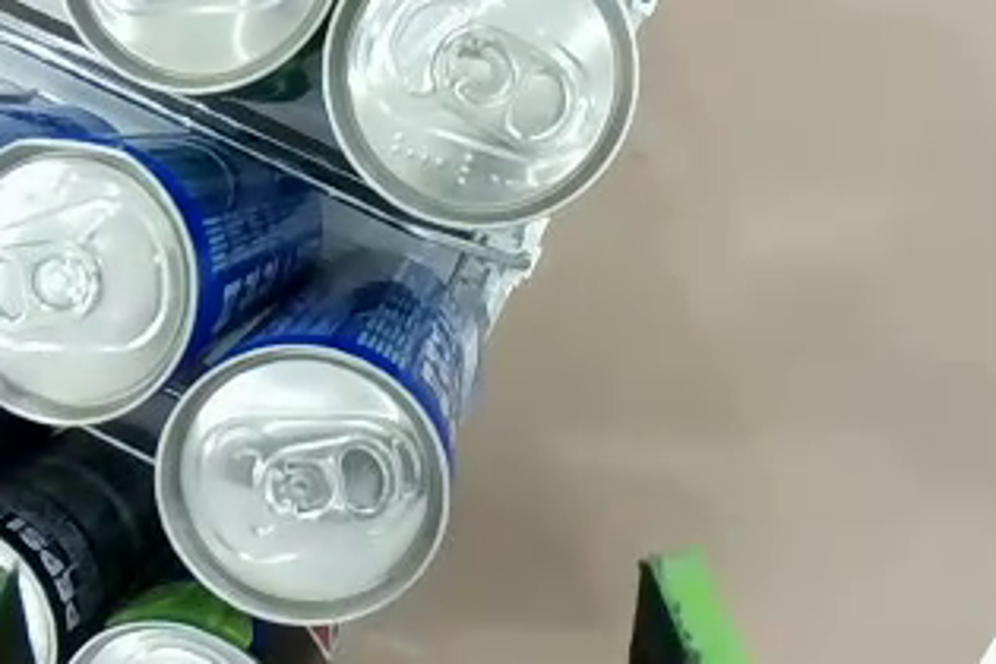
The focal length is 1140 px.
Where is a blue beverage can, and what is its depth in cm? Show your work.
Location: (305, 475)
Opposite edges: (177, 405), (453, 462)
Size in pixels = sqrt((453 - 177)**2 + (462 - 405)**2) = 282 px
Real size ~ 4.9 cm
Distance from the camera = focal length * real size / size in pixels = 1140 * 4.9 / 282 = 19.8 cm
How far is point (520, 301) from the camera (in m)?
0.327
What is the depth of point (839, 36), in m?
0.306
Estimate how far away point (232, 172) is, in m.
0.247
